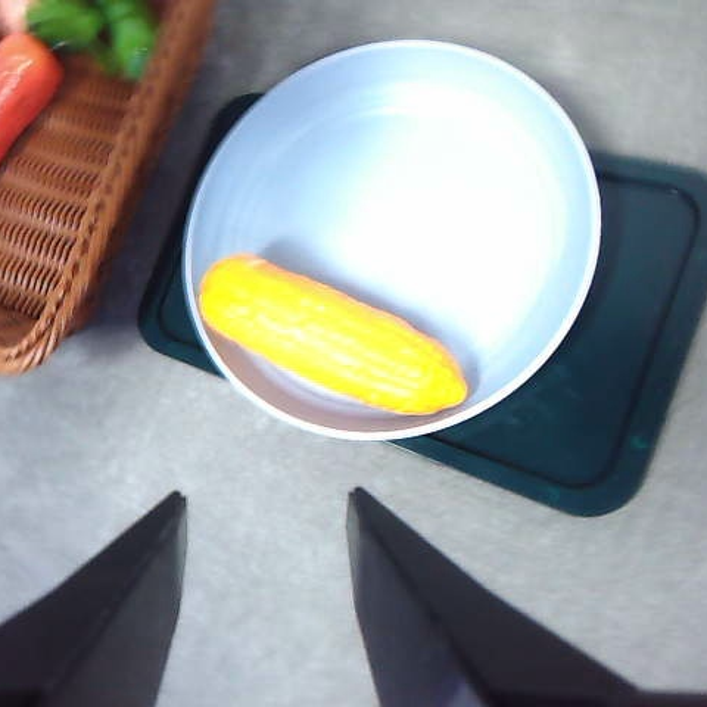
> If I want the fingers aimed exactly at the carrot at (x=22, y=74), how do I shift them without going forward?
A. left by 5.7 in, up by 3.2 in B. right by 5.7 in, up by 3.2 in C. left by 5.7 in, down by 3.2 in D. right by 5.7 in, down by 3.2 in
A
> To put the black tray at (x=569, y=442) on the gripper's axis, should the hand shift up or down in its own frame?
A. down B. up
A
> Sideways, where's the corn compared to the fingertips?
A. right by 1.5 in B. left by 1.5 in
A
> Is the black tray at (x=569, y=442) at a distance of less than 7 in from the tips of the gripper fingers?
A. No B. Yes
A
